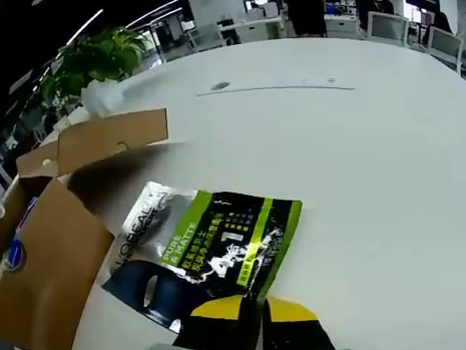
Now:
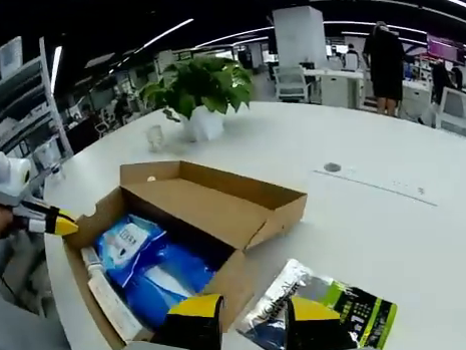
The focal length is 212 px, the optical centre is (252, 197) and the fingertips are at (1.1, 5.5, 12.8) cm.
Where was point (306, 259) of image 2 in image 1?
[170, 179]
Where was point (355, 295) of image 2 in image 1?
[226, 203]
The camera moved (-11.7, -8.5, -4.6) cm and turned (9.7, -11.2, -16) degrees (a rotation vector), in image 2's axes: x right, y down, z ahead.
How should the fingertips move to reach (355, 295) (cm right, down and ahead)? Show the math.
Same point in image 1: (226, 203)
Lens distortion: too large to triangulate
Estimated depth ≈ 21.9 cm
Right of the camera ≈ 12.6 cm
Down from the camera ≈ 12.0 cm
From the fingertips = (right, down, depth) - fingertips = (12.6, 12.0, 21.9) - (1.1, 5.5, 12.8) = (11.5, 6.5, 9.1) cm
Between the fingers? no
